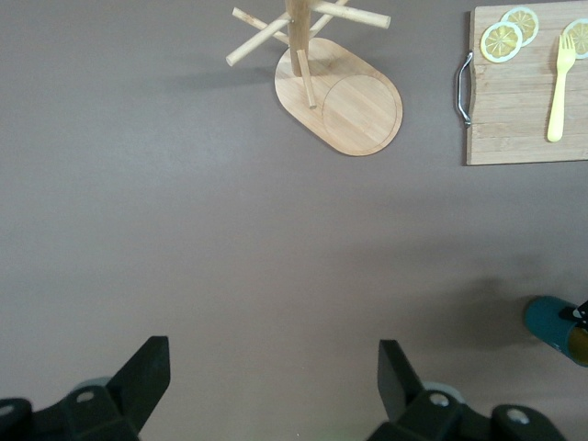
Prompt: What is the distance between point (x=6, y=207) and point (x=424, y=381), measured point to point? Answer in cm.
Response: Roughly 80.3 cm in a straight line.

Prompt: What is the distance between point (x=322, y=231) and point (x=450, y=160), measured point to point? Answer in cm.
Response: Roughly 24.3 cm in a straight line.

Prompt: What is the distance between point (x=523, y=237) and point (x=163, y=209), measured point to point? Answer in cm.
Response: Roughly 61.9 cm in a straight line.

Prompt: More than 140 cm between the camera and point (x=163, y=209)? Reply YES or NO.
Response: NO

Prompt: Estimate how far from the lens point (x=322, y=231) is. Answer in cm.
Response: Point (x=322, y=231) sits about 61.1 cm away.

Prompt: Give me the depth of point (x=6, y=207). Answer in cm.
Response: I'd say 60.7 cm.

